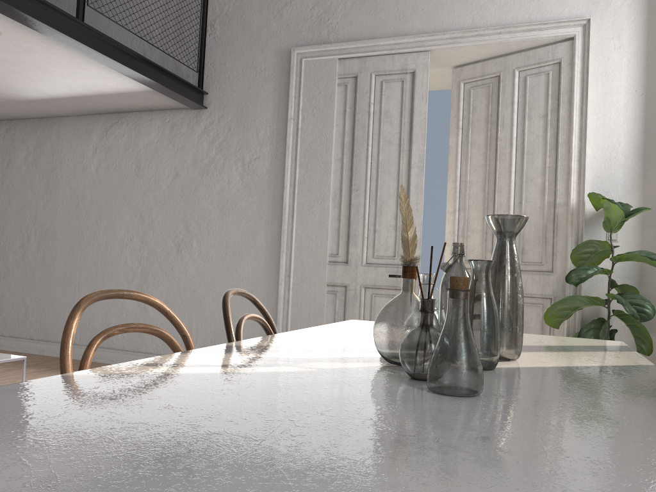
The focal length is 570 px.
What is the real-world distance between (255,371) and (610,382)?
76cm

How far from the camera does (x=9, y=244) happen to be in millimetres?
6071

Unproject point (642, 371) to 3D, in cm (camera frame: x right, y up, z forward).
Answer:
(78, -30, 142)

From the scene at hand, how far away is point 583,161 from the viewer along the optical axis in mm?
4091

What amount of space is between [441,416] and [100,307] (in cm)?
533

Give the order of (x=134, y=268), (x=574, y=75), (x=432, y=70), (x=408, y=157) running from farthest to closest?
(x=134, y=268)
(x=432, y=70)
(x=408, y=157)
(x=574, y=75)

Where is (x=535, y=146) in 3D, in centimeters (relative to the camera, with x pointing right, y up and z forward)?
(160, 80, 437)

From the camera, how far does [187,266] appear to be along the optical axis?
5265 millimetres

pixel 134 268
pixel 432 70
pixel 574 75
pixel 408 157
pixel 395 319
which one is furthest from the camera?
pixel 134 268

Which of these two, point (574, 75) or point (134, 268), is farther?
point (134, 268)

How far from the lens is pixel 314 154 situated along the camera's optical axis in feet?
16.0

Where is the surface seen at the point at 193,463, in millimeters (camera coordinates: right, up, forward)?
(-140, -222, 594)

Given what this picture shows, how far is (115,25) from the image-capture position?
572cm

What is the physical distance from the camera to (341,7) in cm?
486

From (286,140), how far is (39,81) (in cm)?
211

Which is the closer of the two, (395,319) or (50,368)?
(395,319)

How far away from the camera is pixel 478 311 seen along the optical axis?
1.31 metres

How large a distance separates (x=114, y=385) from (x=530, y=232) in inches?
154

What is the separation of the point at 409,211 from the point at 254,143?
3.87 m

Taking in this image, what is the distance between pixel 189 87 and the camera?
5085 mm

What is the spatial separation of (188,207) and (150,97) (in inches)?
40.8

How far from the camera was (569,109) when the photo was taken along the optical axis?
4186 millimetres

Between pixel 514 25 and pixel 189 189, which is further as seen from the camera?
pixel 189 189
